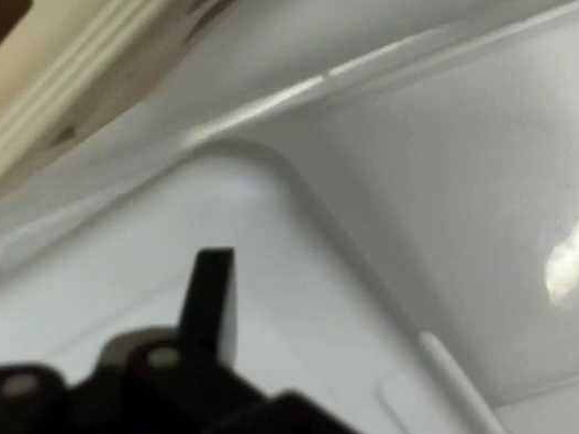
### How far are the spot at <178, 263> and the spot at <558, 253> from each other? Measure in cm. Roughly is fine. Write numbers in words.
fifteen centimetres

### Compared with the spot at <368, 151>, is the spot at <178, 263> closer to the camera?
yes

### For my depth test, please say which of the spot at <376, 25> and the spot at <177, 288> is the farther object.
the spot at <376, 25>

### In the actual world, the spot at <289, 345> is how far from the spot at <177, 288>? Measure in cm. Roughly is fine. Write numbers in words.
three centimetres

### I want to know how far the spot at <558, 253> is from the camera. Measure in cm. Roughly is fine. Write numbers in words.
twenty-nine centimetres

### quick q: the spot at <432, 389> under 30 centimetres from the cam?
yes

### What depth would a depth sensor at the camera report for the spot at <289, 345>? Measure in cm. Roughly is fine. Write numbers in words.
twenty centimetres

